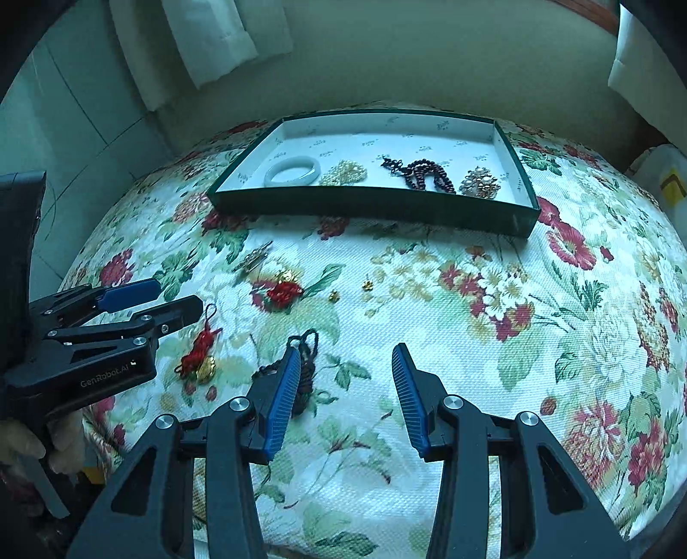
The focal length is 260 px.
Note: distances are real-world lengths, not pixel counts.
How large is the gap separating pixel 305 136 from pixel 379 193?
0.808ft

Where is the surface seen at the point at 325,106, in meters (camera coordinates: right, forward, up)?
(-0.050, 0.514, 0.427)

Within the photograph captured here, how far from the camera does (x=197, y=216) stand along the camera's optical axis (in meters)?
0.289

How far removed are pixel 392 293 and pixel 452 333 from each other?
5.2 centimetres

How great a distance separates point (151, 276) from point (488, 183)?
1.222ft

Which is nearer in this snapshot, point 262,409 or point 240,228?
point 262,409

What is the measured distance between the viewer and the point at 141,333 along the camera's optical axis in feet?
0.335

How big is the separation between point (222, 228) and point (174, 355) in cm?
14.7

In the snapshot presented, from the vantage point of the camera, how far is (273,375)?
9.6cm

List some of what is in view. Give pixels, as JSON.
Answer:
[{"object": "dark cord bracelet", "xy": [307, 357]}]

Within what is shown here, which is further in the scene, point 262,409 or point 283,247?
point 283,247

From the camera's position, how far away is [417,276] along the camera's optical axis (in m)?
0.191

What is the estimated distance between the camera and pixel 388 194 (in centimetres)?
20.1

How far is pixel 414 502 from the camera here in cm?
10.5

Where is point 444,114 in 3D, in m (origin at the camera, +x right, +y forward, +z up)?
(0.137, 0.292, 0.242)

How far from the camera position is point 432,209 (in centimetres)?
20.2

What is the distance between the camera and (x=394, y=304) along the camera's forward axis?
0.590 feet

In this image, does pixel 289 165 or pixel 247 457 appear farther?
pixel 289 165
